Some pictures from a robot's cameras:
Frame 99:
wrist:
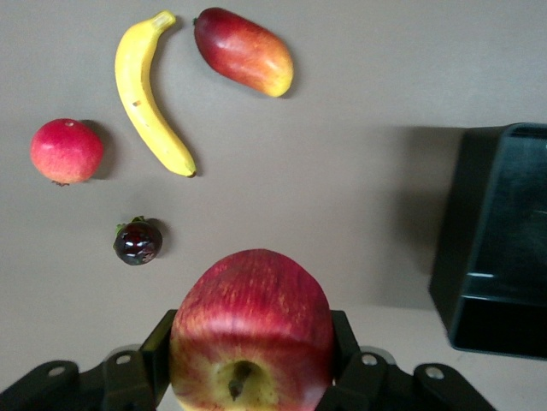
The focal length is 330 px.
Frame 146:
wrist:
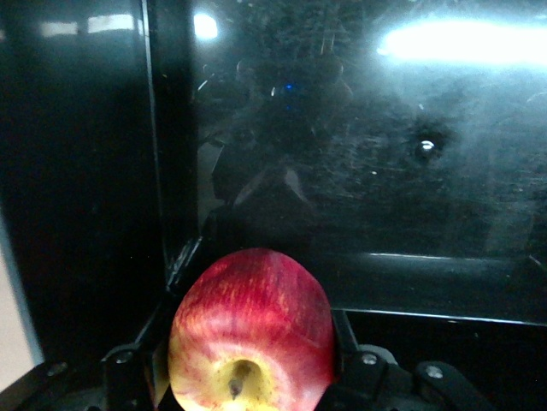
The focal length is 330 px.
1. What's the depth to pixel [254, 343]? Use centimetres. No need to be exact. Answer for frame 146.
11
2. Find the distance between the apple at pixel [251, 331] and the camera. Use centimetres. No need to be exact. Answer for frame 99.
12
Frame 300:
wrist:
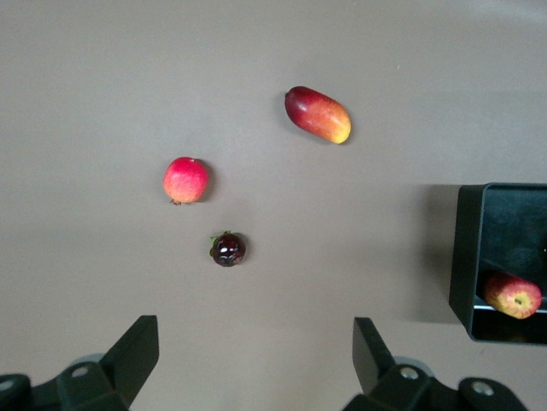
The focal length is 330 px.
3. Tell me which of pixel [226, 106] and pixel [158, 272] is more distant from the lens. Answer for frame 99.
pixel [158, 272]
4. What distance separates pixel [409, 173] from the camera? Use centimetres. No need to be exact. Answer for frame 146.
18
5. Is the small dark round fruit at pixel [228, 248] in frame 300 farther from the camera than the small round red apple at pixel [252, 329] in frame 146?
Yep.
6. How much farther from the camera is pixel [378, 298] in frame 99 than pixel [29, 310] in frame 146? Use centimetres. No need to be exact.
37
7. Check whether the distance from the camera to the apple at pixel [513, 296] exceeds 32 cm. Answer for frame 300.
Yep.
